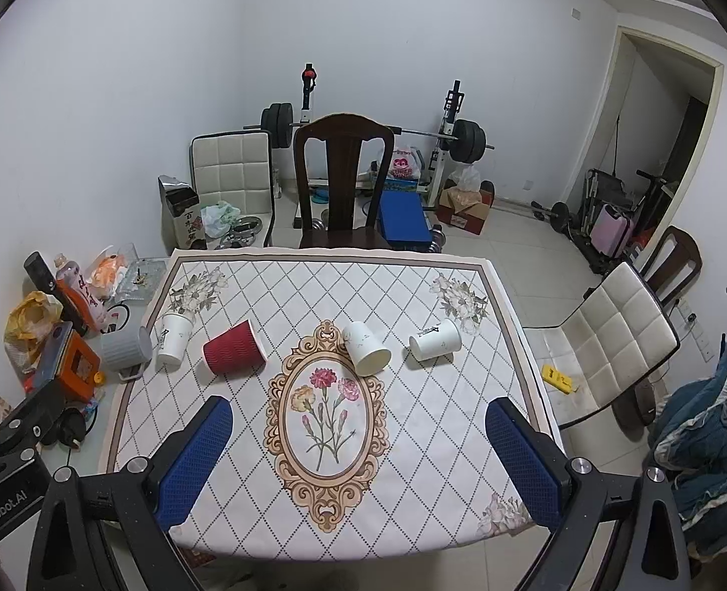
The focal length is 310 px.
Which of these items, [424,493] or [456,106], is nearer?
[424,493]

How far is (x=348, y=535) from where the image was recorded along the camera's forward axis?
0.37 metres

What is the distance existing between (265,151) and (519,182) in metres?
2.30

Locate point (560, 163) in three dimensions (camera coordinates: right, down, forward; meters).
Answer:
(1.869, -1.279, 2.295)

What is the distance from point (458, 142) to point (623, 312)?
1568 millimetres

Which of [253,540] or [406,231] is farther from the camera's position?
[406,231]

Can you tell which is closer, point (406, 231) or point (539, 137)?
point (406, 231)

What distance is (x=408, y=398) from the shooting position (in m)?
0.55

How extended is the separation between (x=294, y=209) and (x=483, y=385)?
1990 mm

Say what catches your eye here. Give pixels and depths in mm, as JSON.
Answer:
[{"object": "white cup", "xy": [174, 339], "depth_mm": 517}, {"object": "grey ribbed mug", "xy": [127, 347], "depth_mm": 469}, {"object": "red ribbed paper cup", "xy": [234, 354], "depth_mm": 505}, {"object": "tablecloth", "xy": [411, 422], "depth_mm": 515}, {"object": "white chair", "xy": [616, 337], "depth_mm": 825}]

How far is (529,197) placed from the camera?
2.61 m

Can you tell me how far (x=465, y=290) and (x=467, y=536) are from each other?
0.57 m

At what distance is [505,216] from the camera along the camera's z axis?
2573 mm

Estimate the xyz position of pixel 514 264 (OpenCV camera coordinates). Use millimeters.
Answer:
(1107, -236, 2072)

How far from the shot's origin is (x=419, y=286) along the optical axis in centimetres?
75.1

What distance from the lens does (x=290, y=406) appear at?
513mm

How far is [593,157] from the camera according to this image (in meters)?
2.15

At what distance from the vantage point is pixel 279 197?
92.11 inches
